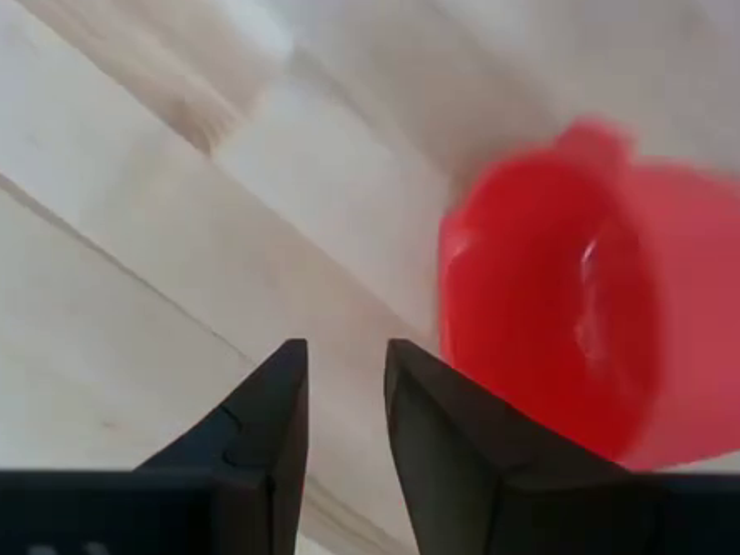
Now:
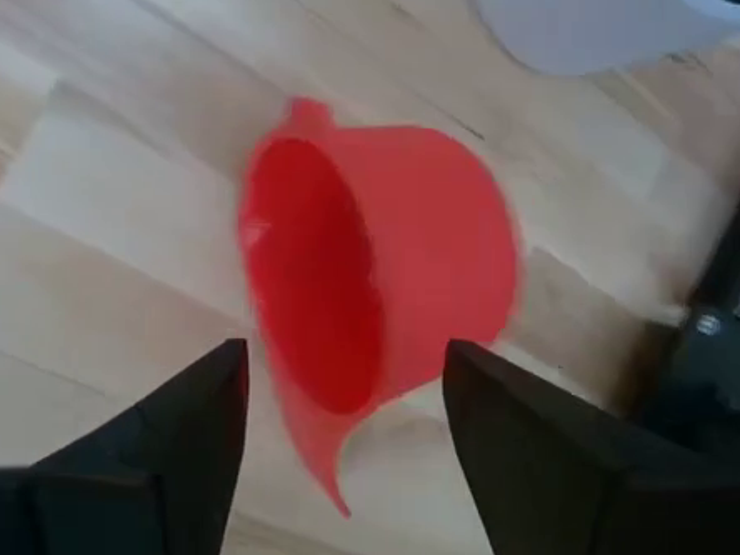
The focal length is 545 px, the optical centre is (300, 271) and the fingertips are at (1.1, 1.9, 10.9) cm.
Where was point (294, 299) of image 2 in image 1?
[490, 327]
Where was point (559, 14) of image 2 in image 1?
out of view
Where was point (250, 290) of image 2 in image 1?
[441, 308]
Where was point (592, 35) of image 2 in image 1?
out of view
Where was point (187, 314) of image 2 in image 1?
[369, 314]
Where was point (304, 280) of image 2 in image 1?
[506, 309]
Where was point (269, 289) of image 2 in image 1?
[461, 309]
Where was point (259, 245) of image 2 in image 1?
[461, 259]
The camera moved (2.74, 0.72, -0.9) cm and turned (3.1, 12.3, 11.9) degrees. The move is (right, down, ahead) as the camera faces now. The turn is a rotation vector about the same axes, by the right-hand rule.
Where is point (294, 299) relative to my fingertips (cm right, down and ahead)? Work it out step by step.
In image 1: (490, 327)
Lens distortion: small
Corrected for the turn = (490, 327) rotated by (-3.1, -12.3, -11.9) degrees = (377, 326)
Disparity in x = 377 - 294 = 83 px
Pixels from centre = 377 - 300 = 77 px
Depth = (focal length * move right - pixels from centre * move ahead) / disparity = (545 * 2.74 - 77 * (-0.9)) / 83 = (1493.3 - (-69.3)) / 83 = 1562.6 / 83 = 18.8 cm
Right of the camera = (x - centre x) * depth / focal length = (294 - 300) * 18.8 / 545 = -0.2 cm
Down from the camera = (y - centre y) * depth / focal length = (299 - 271) * 18.8 / 545 = 1.0 cm
Offset = (right, down, depth) - fingertips = (-0.2, 1.0, 18.8) - (1.1, 1.9, 10.9) = (-1.3, -0.9, 7.9) cm
Would the fingertips close on that exact spot? no
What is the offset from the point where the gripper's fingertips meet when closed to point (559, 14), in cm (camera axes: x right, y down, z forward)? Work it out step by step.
In image 1: out of view, so can't triangulate
Estimated depth ≈ 18.5 cm
Right of the camera ≈ 8.9 cm
Down from the camera ≈ -8.9 cm
Offset = (right, down, depth) - fingertips = (8.9, -8.9, 18.5) - (1.1, 1.9, 10.9) = (7.8, -10.8, 7.6) cm
Would the fingertips close on that exact spot? no
